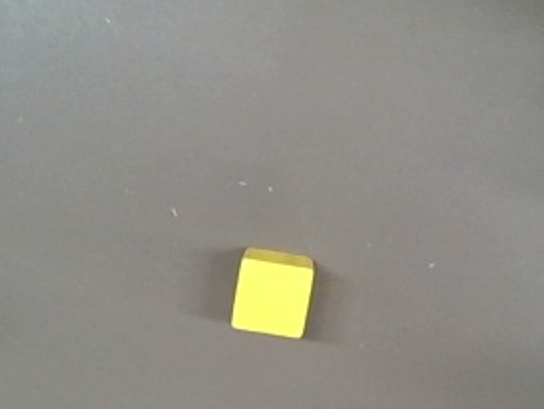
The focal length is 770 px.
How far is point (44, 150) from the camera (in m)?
0.56
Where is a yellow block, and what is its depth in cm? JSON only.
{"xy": [277, 282], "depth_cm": 52.3}
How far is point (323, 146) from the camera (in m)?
0.56
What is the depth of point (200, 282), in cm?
57.2
